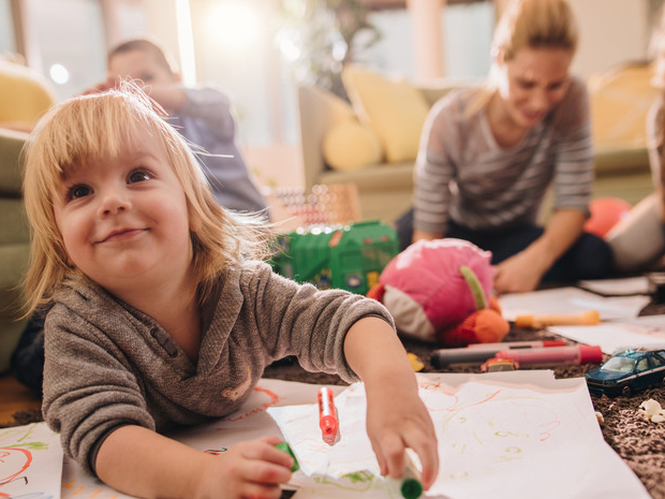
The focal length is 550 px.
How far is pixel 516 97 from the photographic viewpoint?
121 cm

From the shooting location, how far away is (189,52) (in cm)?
363

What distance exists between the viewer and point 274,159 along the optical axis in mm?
3931

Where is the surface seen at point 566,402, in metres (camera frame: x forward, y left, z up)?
(0.54, -0.23, -0.15)

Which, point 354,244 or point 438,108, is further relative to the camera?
point 438,108

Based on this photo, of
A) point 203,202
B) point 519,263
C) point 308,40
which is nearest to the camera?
point 203,202

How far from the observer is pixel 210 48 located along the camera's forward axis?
3.83m

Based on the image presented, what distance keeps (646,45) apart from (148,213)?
12.7 ft

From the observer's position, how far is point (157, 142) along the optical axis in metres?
0.55

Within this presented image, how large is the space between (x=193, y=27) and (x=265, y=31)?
0.51 metres

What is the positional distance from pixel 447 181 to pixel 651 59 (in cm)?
183

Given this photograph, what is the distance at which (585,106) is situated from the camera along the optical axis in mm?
1336

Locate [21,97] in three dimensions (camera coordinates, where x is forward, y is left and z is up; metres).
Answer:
(1.37, 0.80, 0.39)

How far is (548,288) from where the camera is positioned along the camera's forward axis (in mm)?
1363

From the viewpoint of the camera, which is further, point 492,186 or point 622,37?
point 622,37

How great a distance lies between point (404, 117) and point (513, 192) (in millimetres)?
1004

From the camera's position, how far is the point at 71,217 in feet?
1.63

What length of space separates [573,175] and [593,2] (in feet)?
9.24

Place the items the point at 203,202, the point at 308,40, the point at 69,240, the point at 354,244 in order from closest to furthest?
the point at 69,240
the point at 203,202
the point at 354,244
the point at 308,40

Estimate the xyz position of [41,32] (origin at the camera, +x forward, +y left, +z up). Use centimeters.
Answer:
(334, 182, 135)

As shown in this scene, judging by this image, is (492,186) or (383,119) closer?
(492,186)

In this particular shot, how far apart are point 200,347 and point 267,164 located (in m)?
3.44

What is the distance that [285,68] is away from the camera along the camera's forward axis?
3938 millimetres
